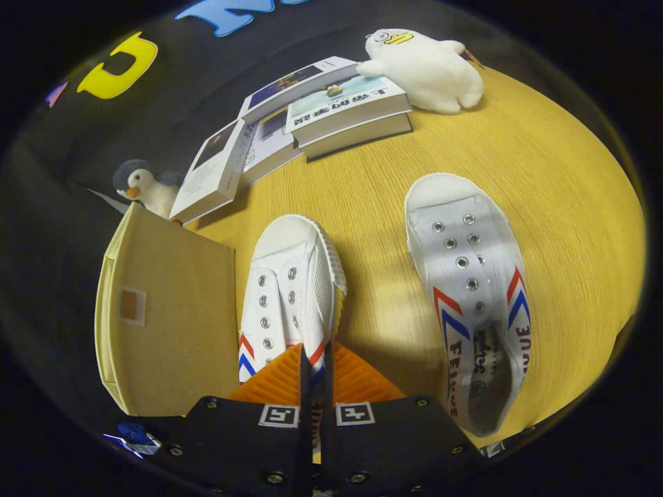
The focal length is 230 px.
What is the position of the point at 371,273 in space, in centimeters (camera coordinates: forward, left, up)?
(22.9, -4.1, -2.9)

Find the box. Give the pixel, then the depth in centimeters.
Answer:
(173, 317), 19.1 centimeters

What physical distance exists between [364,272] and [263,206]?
0.681ft

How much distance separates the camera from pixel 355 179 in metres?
0.278

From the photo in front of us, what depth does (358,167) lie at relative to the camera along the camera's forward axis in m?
0.282

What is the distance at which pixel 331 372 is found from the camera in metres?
0.100

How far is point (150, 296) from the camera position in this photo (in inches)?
6.86

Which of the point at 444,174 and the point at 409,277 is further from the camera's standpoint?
the point at 409,277

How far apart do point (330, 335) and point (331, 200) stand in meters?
0.202

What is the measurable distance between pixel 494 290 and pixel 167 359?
0.301m

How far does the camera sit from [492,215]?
147mm

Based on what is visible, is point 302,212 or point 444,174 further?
point 302,212

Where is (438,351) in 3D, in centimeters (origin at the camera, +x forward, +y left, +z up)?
(17.3, -10.1, -10.8)

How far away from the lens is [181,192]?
385 millimetres

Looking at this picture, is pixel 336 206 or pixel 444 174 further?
pixel 336 206

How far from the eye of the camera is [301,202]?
0.307 metres

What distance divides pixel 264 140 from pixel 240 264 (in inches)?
10.68

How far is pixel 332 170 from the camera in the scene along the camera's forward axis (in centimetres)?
30.1
